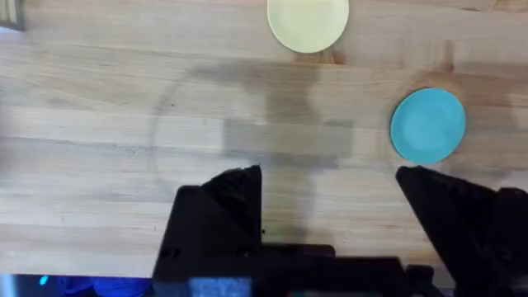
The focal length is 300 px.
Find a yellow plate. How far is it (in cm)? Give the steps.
Position in the image: (308, 23)
Edges: (271, 26), (345, 26)
Size in pixels = 345 - 271 = 74 px
Actual size ≈ 10.5 cm
Distance from the camera = focal length · actual size / size in pixels = 300 · 10.5 / 74 = 42.6 cm
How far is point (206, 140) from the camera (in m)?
0.457
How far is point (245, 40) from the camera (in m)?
0.432
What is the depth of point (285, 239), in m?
0.493
